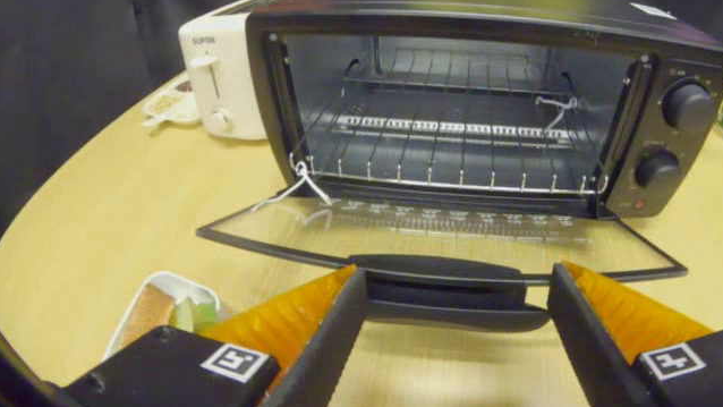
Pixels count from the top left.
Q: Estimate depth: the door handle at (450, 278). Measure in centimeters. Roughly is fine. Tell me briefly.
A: 15 centimetres, roughly.
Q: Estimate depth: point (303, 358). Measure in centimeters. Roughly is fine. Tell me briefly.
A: 10 centimetres, roughly.
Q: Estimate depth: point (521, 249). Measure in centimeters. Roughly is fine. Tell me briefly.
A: 27 centimetres, roughly.
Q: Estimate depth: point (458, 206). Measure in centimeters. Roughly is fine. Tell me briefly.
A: 30 centimetres, roughly.
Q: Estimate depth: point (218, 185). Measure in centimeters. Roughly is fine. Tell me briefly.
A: 38 centimetres, roughly.
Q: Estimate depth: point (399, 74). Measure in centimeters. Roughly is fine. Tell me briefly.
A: 43 centimetres, roughly.
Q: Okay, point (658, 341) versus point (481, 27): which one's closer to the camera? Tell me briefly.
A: Should be point (658, 341).
